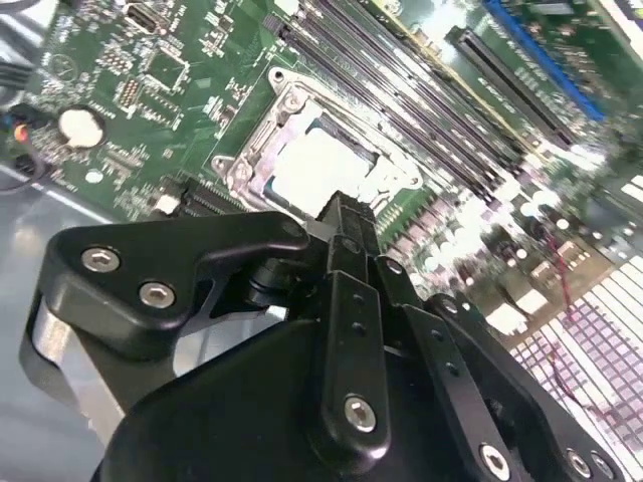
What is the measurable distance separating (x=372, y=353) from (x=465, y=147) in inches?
6.89

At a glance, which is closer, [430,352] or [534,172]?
[430,352]

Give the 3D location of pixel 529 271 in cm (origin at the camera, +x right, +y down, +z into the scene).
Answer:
(13.6, 2.2, 25.7)

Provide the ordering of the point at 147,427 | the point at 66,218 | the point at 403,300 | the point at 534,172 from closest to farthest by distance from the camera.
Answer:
the point at 147,427, the point at 403,300, the point at 66,218, the point at 534,172

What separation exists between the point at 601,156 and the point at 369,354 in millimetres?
229

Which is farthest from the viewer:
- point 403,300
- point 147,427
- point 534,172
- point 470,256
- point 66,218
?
point 470,256

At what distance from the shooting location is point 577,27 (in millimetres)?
145

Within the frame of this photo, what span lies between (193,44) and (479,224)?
0.630 feet

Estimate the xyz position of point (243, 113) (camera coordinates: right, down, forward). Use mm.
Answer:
(-40, -65, 207)

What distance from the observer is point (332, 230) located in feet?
0.456

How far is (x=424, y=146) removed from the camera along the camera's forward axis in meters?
0.221

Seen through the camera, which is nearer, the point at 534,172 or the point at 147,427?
the point at 147,427

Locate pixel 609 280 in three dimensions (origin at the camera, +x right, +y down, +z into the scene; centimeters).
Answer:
(16.7, 2.5, 22.7)

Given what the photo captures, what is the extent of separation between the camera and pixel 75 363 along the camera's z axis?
7.1cm

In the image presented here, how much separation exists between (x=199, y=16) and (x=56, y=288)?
16.1 cm

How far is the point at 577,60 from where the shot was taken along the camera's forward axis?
16.9 centimetres

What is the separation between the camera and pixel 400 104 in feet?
0.682

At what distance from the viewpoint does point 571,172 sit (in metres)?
0.235

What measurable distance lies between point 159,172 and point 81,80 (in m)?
0.056

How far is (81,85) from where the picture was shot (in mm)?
196

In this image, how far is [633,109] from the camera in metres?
0.176

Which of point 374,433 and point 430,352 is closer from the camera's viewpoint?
point 374,433

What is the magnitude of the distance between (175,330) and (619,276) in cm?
24.9
